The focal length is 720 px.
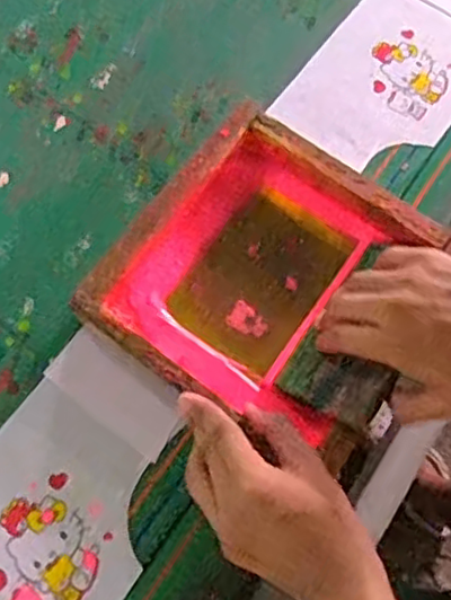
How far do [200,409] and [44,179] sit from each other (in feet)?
0.898

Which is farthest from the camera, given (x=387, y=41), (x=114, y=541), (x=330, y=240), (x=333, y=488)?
(x=387, y=41)

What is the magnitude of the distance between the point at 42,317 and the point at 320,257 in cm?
24.9

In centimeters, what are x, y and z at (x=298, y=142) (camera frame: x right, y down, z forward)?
(6.6, -14.3, 64.1)

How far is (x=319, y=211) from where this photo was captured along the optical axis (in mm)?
649

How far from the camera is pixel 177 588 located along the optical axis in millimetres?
581

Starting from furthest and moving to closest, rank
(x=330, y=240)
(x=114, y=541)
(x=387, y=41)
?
(x=387, y=41) → (x=330, y=240) → (x=114, y=541)

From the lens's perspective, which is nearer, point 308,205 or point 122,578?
point 122,578

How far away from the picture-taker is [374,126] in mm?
691

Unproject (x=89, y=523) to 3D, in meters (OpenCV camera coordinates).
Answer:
(-0.102, 0.166, 0.587)

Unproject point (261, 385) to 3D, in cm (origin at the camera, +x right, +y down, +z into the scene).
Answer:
(3.0, 6.8, 61.0)

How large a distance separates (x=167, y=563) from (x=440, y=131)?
0.454 m

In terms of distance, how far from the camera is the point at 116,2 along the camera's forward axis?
748 millimetres

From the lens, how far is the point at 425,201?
0.685m

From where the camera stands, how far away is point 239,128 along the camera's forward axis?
63.6 centimetres

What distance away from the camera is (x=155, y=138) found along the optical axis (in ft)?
2.271

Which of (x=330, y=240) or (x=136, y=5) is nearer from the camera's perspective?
(x=330, y=240)

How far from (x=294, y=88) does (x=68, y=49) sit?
0.767 ft

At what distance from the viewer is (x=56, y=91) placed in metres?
0.700

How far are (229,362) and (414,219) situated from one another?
202mm

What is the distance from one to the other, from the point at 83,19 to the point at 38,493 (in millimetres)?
466

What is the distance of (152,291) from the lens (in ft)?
2.064
